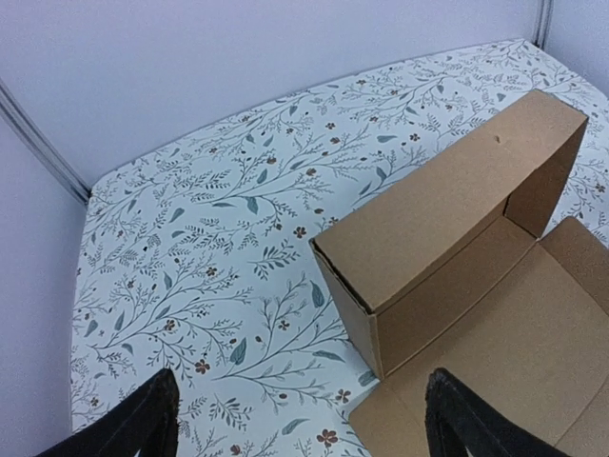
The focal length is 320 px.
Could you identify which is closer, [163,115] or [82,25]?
[82,25]

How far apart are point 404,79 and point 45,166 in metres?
0.75

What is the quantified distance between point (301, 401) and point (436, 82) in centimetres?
57.8

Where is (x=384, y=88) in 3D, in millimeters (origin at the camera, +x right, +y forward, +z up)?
(158, 564, 256)

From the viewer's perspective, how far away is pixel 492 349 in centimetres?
27.7

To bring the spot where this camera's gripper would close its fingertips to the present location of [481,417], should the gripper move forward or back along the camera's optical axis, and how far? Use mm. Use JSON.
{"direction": "back", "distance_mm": 31}

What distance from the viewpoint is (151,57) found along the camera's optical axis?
0.48 meters

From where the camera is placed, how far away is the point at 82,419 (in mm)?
320

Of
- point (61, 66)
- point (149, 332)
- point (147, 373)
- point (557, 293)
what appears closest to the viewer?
point (557, 293)

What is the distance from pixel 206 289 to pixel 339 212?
7.85 inches

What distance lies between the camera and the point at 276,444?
277mm

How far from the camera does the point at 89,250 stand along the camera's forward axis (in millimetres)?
496

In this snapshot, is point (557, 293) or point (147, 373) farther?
point (147, 373)

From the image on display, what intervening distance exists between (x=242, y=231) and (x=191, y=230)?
3.31 inches

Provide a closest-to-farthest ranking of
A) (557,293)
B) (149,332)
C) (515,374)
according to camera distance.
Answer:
(515,374)
(557,293)
(149,332)

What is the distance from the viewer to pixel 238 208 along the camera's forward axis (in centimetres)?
46.7

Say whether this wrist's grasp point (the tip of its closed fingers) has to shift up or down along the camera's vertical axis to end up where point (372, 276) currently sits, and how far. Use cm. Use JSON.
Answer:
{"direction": "up", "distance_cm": 2.5}

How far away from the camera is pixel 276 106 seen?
1.972ft

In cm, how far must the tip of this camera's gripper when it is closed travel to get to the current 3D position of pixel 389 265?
9.3

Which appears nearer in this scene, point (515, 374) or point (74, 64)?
point (515, 374)

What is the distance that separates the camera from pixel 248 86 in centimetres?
58.2

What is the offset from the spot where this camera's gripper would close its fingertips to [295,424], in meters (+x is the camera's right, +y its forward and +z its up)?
(-0.006, 0.193, -0.150)

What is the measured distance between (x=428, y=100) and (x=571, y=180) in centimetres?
28.1

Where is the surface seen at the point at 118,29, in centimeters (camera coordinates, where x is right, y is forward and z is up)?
(-30.5, 41.6, 32.5)

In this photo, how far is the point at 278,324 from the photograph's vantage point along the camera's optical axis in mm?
355

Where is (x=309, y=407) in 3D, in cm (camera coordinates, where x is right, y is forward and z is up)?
(0.9, 29.4, -18.7)

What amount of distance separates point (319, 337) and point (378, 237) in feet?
0.64
